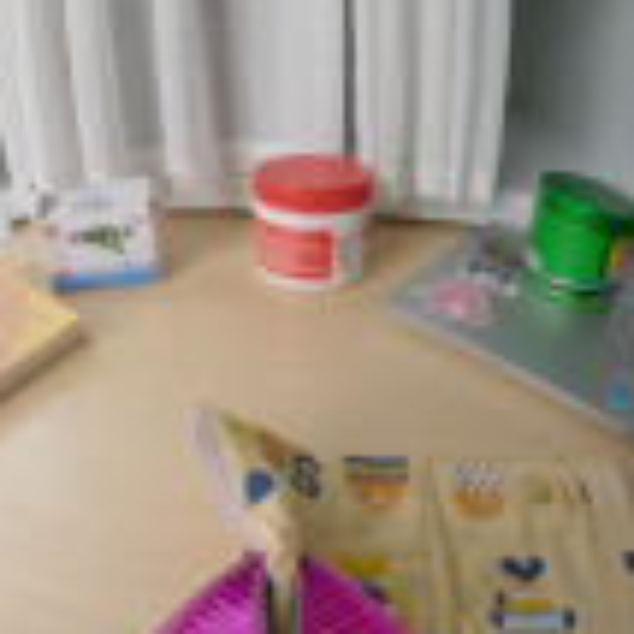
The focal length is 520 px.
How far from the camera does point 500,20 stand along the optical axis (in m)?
0.372

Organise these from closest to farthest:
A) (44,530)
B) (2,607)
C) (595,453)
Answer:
(2,607) → (44,530) → (595,453)

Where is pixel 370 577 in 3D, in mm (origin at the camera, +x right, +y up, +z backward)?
(27, -119, -217)

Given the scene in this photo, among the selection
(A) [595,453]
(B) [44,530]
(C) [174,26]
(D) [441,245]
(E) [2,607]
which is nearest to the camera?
(E) [2,607]

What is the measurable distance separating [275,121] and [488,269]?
23.8 centimetres

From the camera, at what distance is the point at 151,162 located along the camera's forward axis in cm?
46.4

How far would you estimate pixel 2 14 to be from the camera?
13.62 inches

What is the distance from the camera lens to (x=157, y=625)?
0.195 metres

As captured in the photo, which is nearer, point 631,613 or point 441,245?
point 631,613

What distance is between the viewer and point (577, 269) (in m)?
0.372

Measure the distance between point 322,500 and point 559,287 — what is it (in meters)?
0.262

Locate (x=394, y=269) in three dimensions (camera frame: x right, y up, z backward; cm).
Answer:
(6.8, 4.2, -45.5)

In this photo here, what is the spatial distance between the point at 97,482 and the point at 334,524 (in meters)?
0.133

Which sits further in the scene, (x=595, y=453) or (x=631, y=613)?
(x=595, y=453)

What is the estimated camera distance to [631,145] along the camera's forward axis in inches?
22.07

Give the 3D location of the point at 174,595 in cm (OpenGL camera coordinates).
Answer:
(-6.4, -12.8, -20.8)

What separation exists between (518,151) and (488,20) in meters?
0.302

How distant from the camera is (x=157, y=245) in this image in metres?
0.417

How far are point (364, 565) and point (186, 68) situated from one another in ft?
1.295

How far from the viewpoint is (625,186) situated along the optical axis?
58.5cm

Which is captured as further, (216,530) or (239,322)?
(239,322)

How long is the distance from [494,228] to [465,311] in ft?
0.518

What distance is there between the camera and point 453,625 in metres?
0.194
